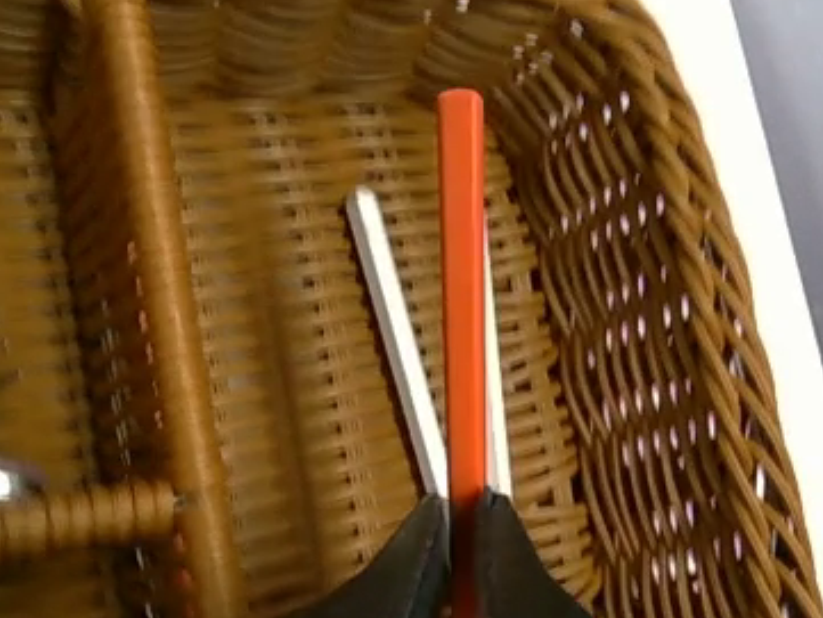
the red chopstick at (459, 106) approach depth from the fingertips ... 31 millimetres
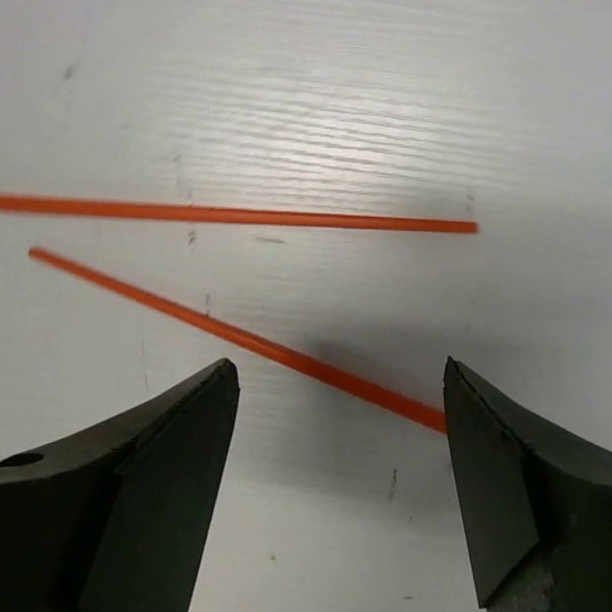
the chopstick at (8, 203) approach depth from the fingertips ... 76 millimetres
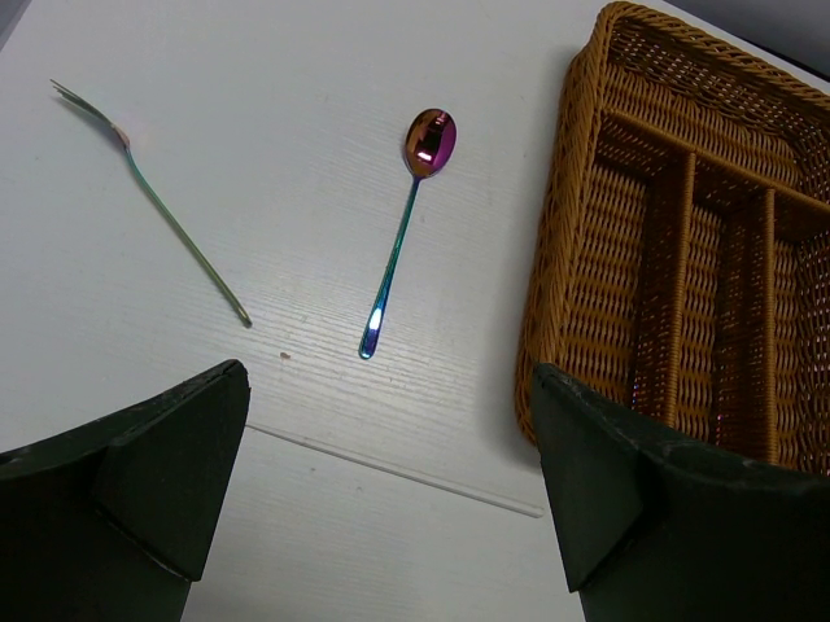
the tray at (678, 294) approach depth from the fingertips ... 179 millimetres
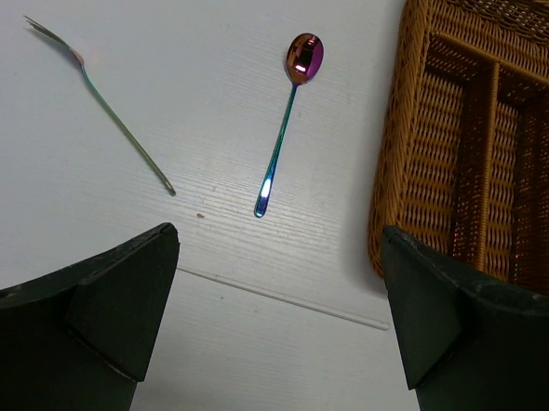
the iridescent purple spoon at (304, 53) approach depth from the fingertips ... 288 millimetres
